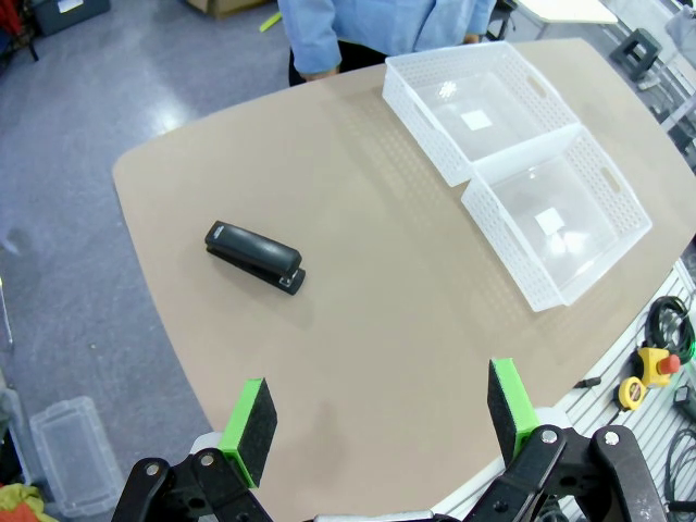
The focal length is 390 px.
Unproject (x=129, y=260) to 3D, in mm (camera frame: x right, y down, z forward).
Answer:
(-845, -27, 1357)

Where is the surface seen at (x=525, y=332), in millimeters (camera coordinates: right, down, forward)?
(236, 87, 490)

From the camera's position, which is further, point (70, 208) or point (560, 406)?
point (70, 208)

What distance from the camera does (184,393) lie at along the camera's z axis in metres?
1.229

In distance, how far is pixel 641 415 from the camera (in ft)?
2.022

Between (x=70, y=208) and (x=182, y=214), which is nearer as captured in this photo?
(x=182, y=214)

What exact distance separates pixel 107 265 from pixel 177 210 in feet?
3.706

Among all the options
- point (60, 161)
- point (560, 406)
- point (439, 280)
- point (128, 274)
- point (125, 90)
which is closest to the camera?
point (439, 280)

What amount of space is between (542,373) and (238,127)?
0.542m

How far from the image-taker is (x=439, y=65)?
0.587 m

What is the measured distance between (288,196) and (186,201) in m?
0.134

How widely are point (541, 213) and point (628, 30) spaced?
147.99 inches

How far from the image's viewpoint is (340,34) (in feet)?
2.274

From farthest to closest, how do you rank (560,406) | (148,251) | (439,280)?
(560,406)
(439,280)
(148,251)

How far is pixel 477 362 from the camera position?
464 millimetres

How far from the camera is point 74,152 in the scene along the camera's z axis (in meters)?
1.470

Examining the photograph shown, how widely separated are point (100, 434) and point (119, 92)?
1581mm

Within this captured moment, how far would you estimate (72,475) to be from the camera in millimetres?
1007

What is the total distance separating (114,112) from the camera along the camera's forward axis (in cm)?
157.7

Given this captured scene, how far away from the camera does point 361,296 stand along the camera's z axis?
469mm

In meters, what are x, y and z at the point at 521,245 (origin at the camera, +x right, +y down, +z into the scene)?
(0.211, -0.027, 0.455)

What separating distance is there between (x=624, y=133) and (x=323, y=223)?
745 millimetres

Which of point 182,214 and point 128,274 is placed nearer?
point 182,214
